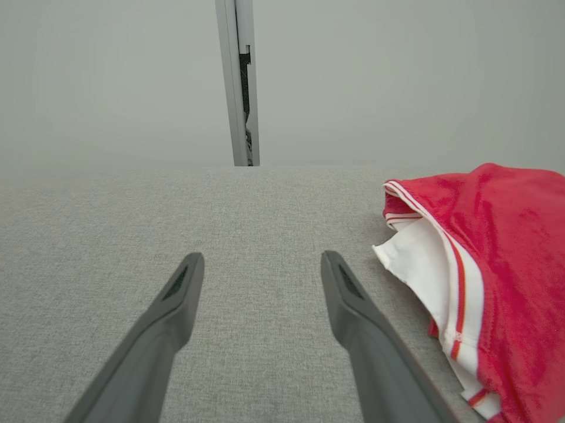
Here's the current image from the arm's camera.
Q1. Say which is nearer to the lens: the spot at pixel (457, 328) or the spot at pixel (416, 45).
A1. spot at pixel (457, 328)

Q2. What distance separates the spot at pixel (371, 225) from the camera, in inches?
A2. 11.2

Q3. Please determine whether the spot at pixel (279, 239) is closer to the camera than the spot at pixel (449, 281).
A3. No

